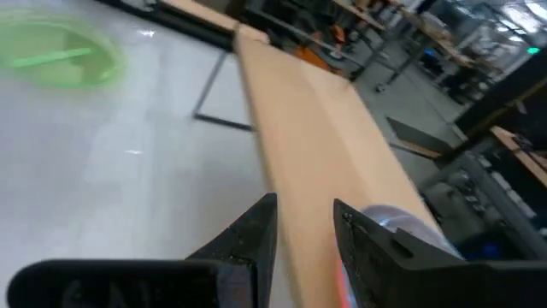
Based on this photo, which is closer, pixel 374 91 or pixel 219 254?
pixel 219 254

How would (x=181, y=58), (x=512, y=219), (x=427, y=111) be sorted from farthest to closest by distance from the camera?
(x=427, y=111) → (x=512, y=219) → (x=181, y=58)

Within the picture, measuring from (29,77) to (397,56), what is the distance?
13.693ft

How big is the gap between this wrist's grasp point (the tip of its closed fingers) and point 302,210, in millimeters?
88

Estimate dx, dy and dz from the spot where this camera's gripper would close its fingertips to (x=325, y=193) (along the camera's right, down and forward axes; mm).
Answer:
(29, 12, 110)

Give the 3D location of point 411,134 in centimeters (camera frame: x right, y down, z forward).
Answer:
(164.6, -24.9, 331.5)

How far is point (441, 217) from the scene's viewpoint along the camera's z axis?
228.0cm

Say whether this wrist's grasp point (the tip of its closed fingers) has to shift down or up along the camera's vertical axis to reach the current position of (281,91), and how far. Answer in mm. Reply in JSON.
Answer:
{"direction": "up", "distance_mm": 85}

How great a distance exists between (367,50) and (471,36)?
4.696 feet

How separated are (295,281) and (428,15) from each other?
3945 mm

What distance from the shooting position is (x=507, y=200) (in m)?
1.920

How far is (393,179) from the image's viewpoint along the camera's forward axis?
0.293 meters

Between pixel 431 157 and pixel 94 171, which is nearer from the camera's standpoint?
pixel 94 171

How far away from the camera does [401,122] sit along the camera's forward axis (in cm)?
339.2

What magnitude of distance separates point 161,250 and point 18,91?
0.235m

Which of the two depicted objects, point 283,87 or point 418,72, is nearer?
point 283,87

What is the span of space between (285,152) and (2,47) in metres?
0.361

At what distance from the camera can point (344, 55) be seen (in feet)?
7.678

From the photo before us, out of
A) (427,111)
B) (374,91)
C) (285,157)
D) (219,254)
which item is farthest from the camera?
(427,111)

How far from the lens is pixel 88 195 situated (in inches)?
10.66

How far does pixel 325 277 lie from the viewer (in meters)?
0.166

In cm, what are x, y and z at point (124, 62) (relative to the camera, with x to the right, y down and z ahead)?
(-22.4, -13.9, 41.0)

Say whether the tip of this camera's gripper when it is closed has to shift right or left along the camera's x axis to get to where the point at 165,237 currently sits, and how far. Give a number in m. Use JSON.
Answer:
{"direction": "left", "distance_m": 0.123}

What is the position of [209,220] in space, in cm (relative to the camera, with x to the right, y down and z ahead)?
(-7.6, 7.6, 32.3)

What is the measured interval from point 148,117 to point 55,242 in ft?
0.607

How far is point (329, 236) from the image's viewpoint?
190 mm

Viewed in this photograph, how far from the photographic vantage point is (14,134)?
0.883 ft
